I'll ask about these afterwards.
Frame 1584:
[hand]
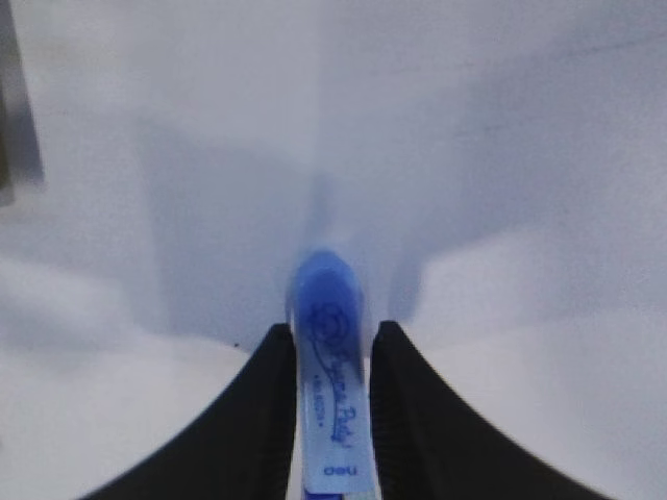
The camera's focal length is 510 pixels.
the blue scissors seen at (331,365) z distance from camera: 4.3 in.
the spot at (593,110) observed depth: 4.0 in.
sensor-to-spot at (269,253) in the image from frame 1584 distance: 4.4 in.
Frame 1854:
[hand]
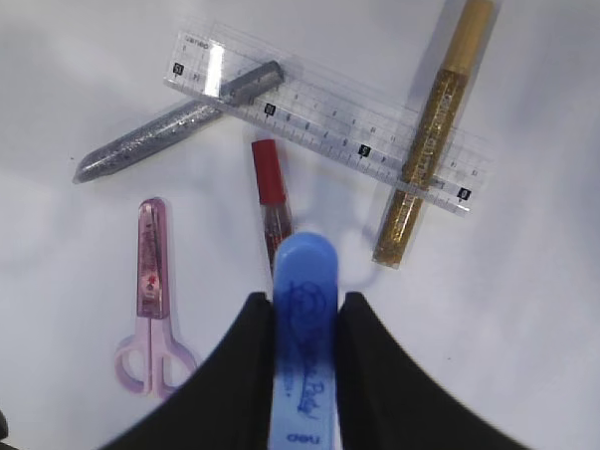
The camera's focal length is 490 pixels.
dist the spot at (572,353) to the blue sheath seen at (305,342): 7.7 in.
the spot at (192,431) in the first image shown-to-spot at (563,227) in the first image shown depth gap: 1.5 in.
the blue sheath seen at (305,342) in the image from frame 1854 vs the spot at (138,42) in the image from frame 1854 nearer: The blue sheath seen at (305,342) in the image from frame 1854.
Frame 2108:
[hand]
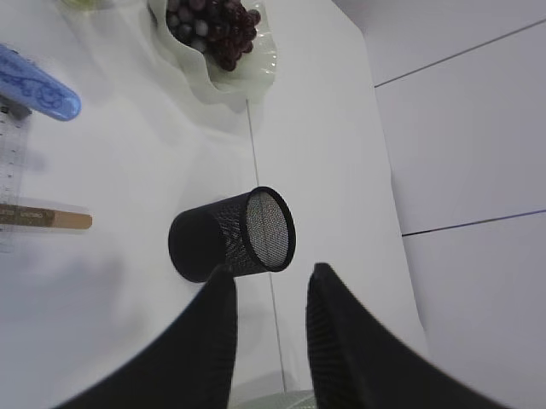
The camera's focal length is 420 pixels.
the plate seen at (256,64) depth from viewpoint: 23.5 in.
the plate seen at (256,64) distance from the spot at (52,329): 16.6 in.
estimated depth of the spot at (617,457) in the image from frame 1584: 5.7 in.
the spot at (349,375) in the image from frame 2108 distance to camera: 2.8 in.
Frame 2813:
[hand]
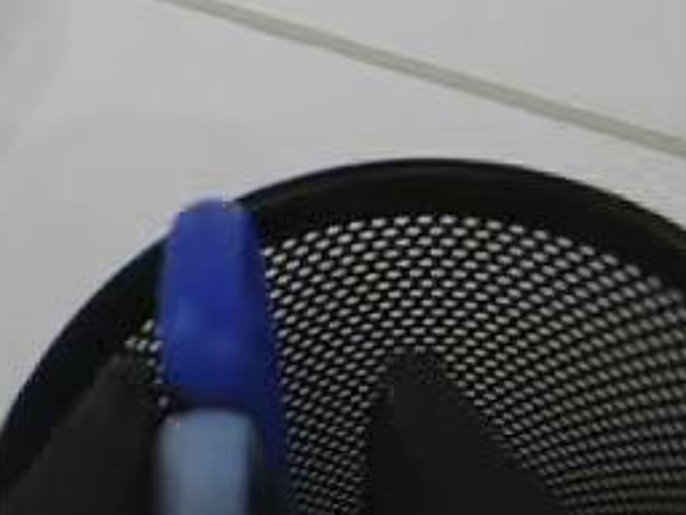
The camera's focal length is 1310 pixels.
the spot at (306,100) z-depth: 11.0 in.
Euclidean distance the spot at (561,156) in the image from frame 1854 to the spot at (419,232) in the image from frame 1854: 2.9 in.
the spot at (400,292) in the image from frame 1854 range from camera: 10.2 in.
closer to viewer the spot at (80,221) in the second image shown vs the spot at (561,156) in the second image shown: The spot at (561,156) in the second image shown.
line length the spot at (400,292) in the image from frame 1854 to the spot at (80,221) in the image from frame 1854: 7.5 in.
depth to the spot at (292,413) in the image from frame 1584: 4.1 in.
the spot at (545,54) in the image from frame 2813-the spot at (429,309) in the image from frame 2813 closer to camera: The spot at (429,309) in the image from frame 2813.
